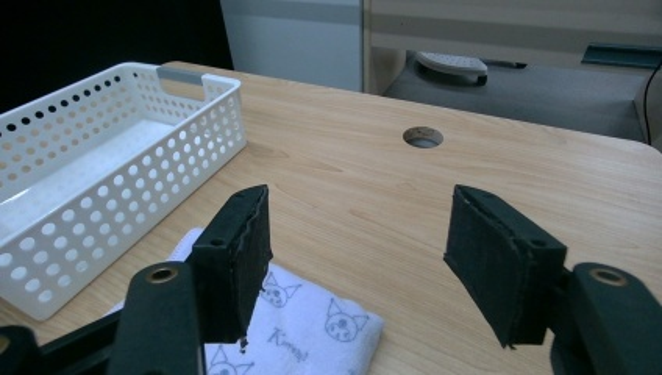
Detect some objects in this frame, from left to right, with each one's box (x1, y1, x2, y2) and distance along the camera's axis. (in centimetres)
white plastic basket: [0, 62, 247, 320], 41.8 cm
white folded towel: [169, 228, 384, 375], 21.9 cm

